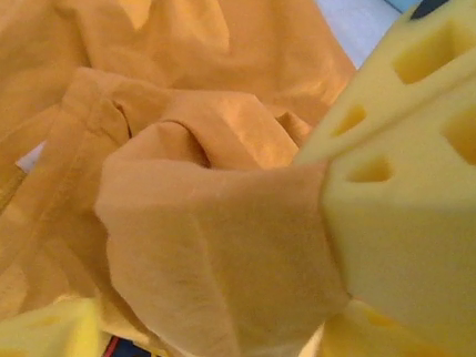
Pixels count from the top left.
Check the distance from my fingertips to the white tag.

156 millimetres

